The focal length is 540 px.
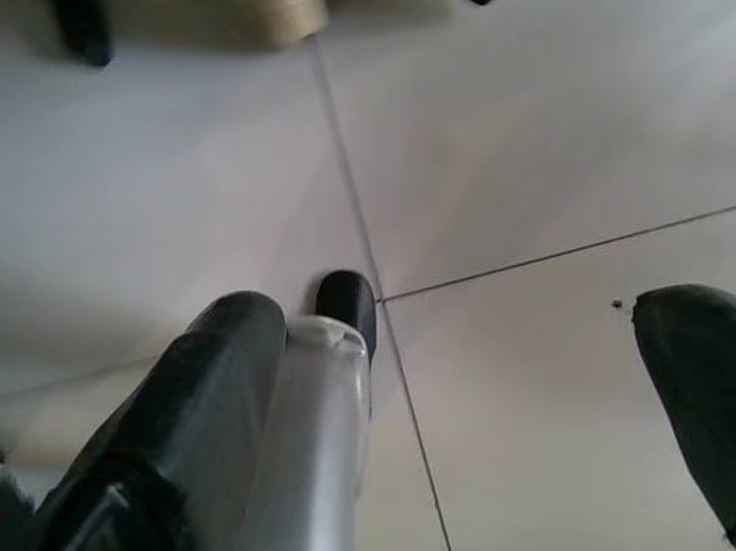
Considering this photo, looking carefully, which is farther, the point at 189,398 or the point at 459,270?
the point at 459,270

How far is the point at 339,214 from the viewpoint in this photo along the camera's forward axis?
24.90 inches

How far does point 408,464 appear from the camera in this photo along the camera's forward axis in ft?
2.112

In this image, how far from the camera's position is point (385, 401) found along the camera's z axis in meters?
0.639

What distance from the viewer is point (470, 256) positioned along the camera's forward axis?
24.67 inches

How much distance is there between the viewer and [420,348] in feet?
2.073

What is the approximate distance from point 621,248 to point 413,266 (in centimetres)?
24.8

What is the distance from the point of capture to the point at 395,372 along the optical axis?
0.632 metres

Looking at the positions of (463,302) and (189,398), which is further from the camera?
(463,302)

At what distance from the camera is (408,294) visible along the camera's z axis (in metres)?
0.631

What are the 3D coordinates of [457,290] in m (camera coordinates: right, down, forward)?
(0.105, 0.018, 0.628)

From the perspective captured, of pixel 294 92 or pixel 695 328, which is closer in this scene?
pixel 695 328

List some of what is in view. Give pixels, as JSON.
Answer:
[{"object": "white tiled floor", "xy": [546, 132]}]

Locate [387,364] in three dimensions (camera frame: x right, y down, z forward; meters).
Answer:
(0.023, 0.105, 0.632)

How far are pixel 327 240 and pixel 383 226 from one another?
6.8 centimetres

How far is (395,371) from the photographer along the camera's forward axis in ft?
2.074

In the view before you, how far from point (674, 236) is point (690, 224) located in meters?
0.025

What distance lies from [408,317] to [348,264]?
9.4 centimetres
